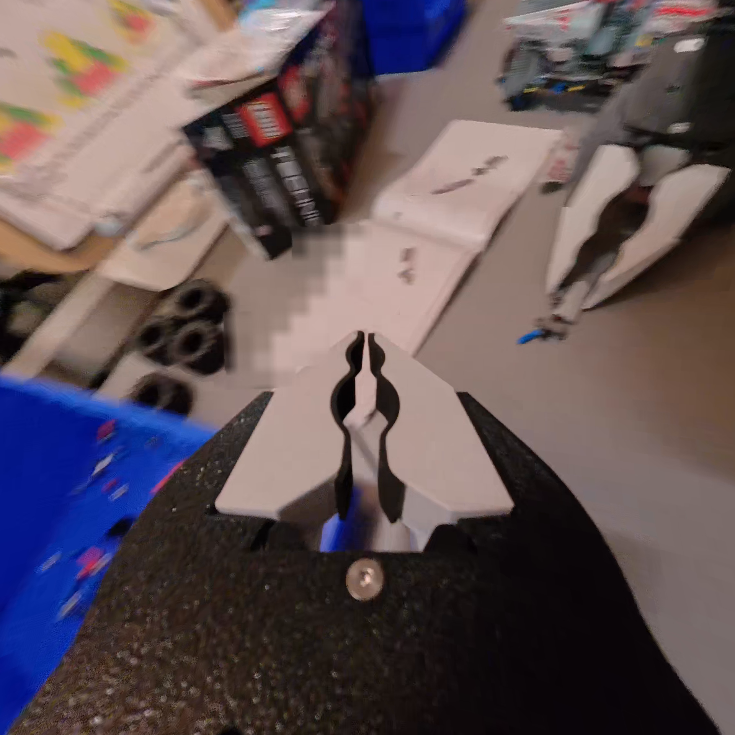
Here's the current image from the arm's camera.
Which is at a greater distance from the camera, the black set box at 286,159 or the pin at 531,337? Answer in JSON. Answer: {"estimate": "black set box"}
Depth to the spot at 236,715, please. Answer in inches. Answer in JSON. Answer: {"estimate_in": 1.5}
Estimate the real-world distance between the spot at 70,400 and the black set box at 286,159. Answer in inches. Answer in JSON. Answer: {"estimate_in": 10.3}
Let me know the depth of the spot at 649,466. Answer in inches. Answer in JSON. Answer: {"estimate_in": 7.6}
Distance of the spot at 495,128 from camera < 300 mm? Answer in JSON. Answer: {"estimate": false}
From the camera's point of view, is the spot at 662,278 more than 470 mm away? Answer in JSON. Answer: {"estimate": false}
